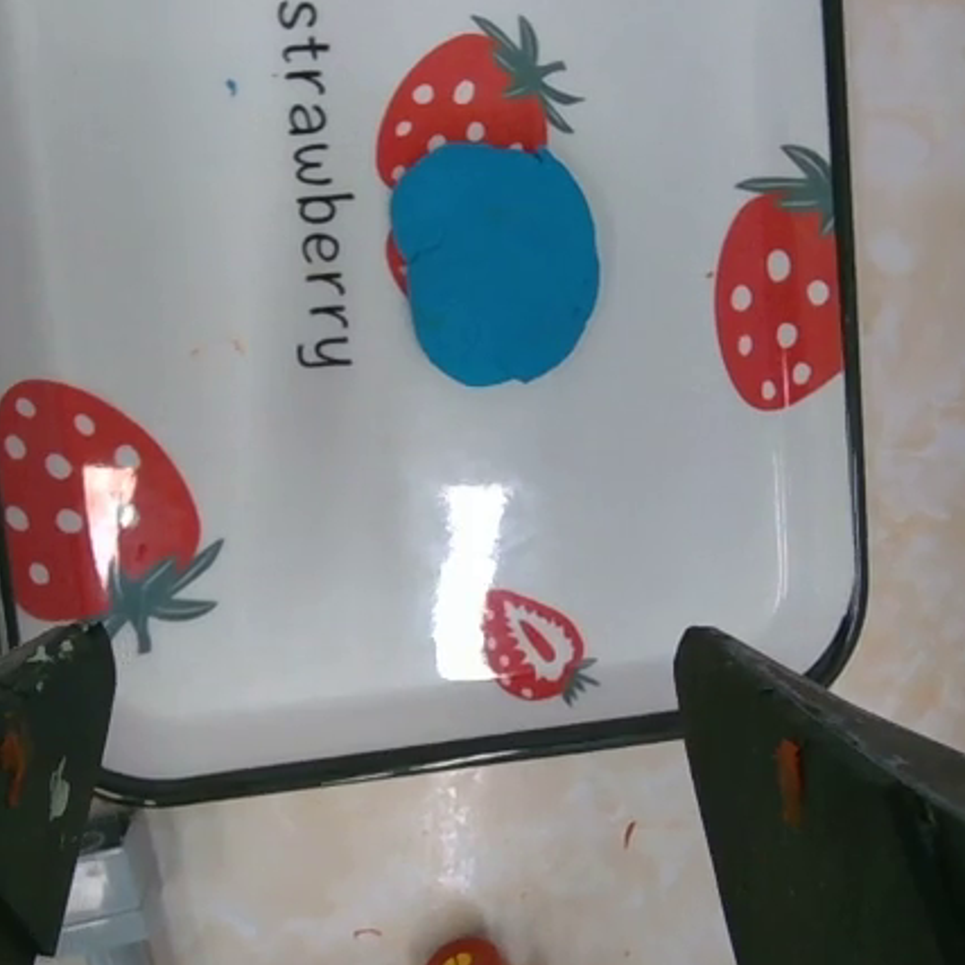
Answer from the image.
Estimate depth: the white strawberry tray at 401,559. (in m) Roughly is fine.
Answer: 0.31 m
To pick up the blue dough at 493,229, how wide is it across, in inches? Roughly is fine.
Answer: 2 in
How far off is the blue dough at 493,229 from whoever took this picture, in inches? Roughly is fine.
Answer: 12 in
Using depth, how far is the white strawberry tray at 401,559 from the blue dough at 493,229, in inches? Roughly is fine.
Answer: 4 in
